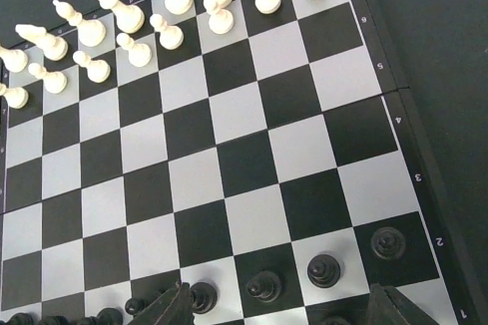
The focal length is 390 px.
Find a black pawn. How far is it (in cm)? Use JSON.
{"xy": [323, 269], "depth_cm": 18.1}
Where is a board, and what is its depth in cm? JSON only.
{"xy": [228, 160], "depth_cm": 22.0}
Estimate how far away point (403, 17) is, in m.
0.23
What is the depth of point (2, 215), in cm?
26.0
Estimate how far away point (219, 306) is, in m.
0.20
